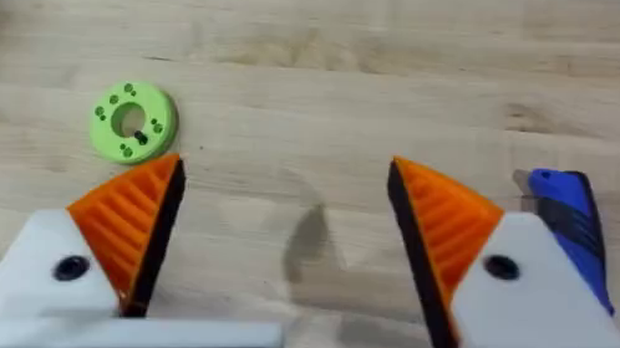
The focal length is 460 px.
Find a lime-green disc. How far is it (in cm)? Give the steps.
Location: (128, 97)
Edge pixels: (91, 123), (177, 123)
Span in pixels = 177 - 91 = 86 px
Actual span ≈ 9.0 cm
Distance from the camera = focal length × actual span / span in pixels = 460 × 9.0 / 86 = 48.1 cm
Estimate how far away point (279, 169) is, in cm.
44.2
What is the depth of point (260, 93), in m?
0.463
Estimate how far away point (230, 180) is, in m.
0.447
